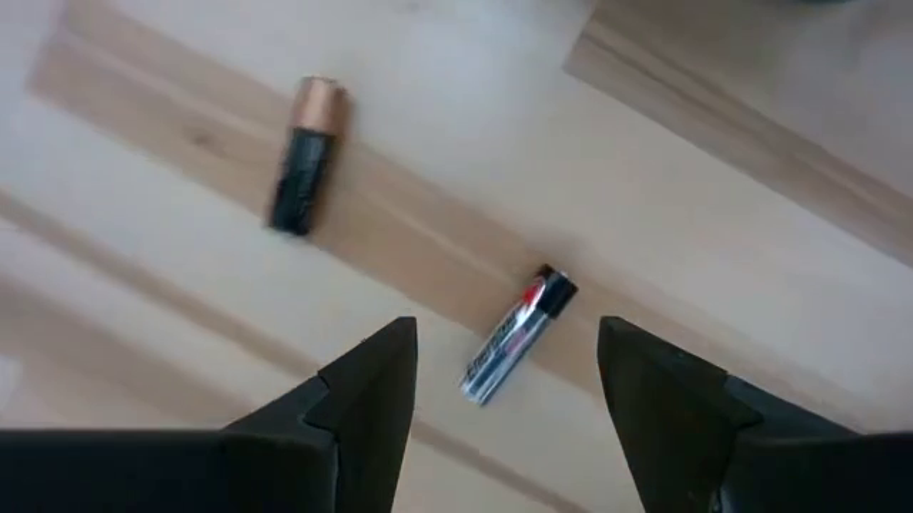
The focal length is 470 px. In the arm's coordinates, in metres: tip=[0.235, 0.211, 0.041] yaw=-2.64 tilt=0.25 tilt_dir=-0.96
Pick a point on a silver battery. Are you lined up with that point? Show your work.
Silver battery: pixel (517, 338)
Going straight down, the gripper lands at: (499, 299)
Offset right in the image ≈ 0.005 m
Offset up in the image ≈ -0.010 m
Image right, in the arm's axes = (cos(yaw), sin(yaw)) = (cos(-2.64), sin(-2.64)) = (-0.877, -0.481)
Image up, in the arm's axes = (-sin(yaw), cos(yaw)) = (0.481, -0.877)
Move = offset right × image right + offset up × image up = 0.005 × (-0.877, -0.481) + (-0.010) × (0.481, -0.877) = (-0.009, 0.006) m
Target = tip + move = (0.235, 0.211) + (-0.009, 0.006) = (0.226, 0.217) m
Length of the move = √((-0.009)² + 0.006²) = 0.011 m
Lined up (within 0.02 m)? 0.011 < 0.02, so yes
